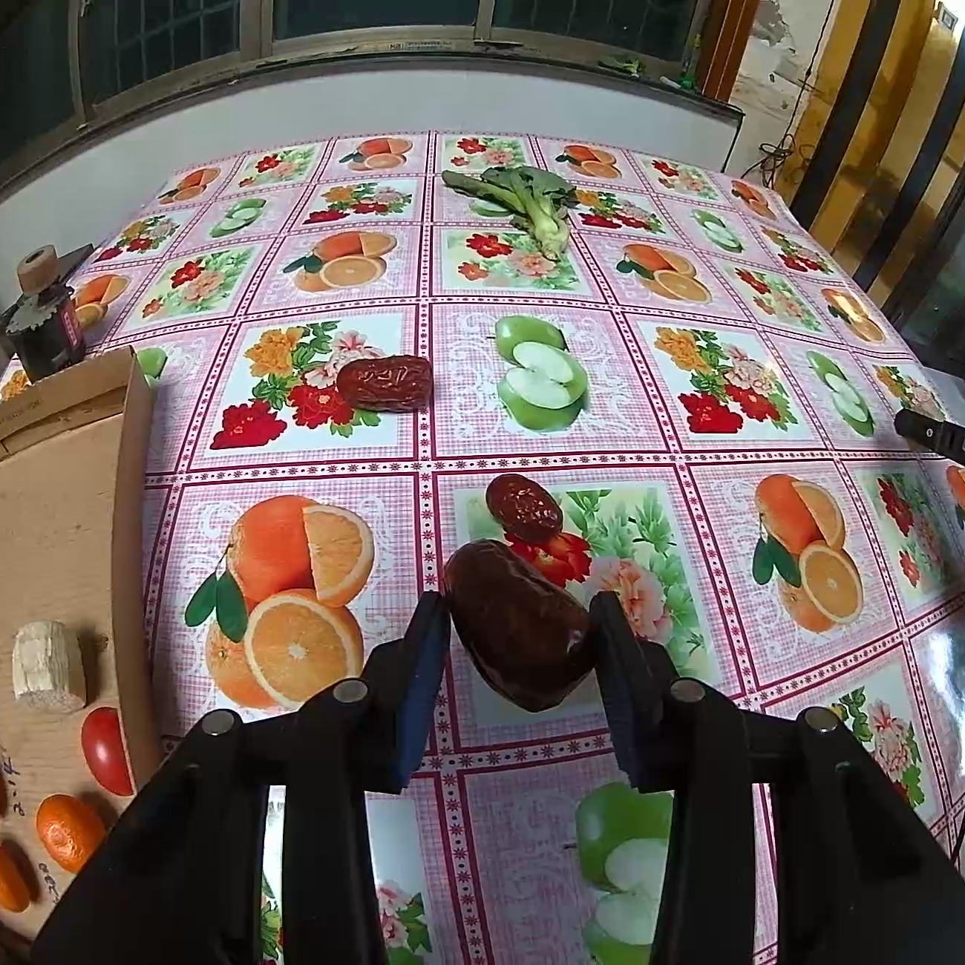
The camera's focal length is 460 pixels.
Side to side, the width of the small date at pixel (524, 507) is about 2 cm.
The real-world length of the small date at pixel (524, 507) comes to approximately 3 cm.
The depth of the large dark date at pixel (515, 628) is 10 cm.
